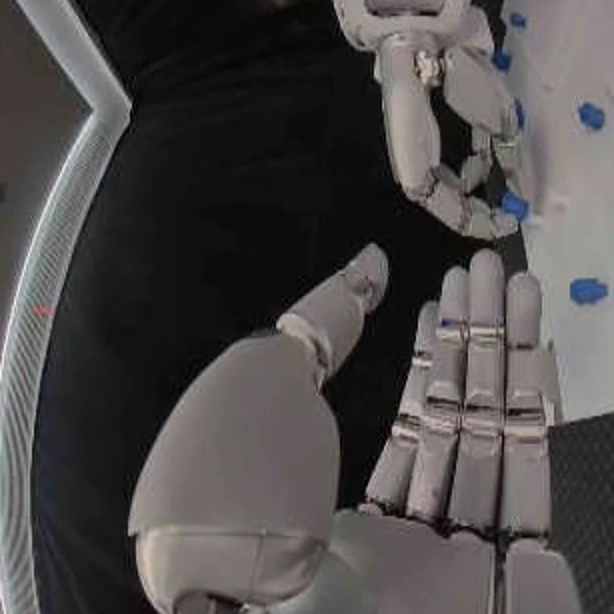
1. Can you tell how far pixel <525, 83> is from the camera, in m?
0.226 metres
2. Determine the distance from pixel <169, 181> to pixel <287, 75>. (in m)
0.632 metres
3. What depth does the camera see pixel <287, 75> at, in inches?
44.4 inches
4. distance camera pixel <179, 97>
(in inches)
50.1 inches
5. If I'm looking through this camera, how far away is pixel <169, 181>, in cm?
103.2 centimetres
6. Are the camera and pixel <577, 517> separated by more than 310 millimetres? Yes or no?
No
